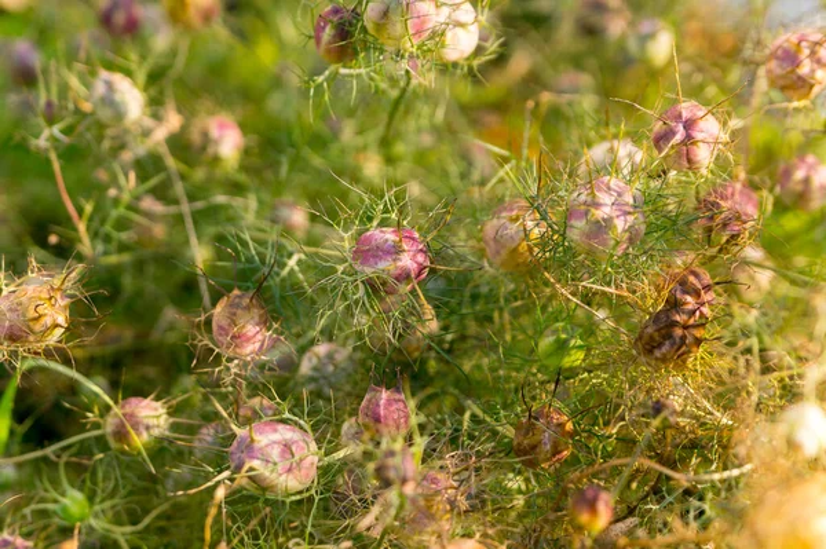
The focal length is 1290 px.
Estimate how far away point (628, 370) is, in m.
0.36
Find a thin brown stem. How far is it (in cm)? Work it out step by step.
Pixel: (70, 207)
Edge pixels: (48, 147), (90, 257)
Span in pixels = √((90 − 48)² + (257 − 147)²) = 118 px
Actual span ≈ 3.9 cm
Depth = focal length × actual span / span in pixels = 1290 × 3.9 / 118 = 42.6 cm
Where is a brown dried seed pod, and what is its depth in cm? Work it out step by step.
Pixel: (669, 336)
Edge pixels: (638, 351), (704, 324)
Span in pixels = √((704 − 638)² + (351 − 324)²) = 71 px
Actual span ≈ 1.9 cm
Depth = focal length × actual span / span in pixels = 1290 × 1.9 / 71 = 34.5 cm
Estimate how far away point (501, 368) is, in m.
0.39
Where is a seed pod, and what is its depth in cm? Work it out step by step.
Pixel: (274, 458)
Edge pixels: (230, 449), (317, 465)
Span in pixels = √((317 − 230)² + (465 − 449)²) = 88 px
Actual span ≈ 2.4 cm
Depth = focal length × actual span / span in pixels = 1290 × 2.4 / 88 = 35.2 cm
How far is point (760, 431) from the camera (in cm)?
33.5
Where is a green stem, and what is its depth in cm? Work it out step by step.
Pixel: (395, 109)
Edge pixels: (382, 145), (409, 72)
Span in pixels = √((409 − 382)² + (145 − 72)²) = 78 px
Actual span ≈ 2.5 cm
Depth = focal length × actual span / span in pixels = 1290 × 2.5 / 78 = 41.3 cm
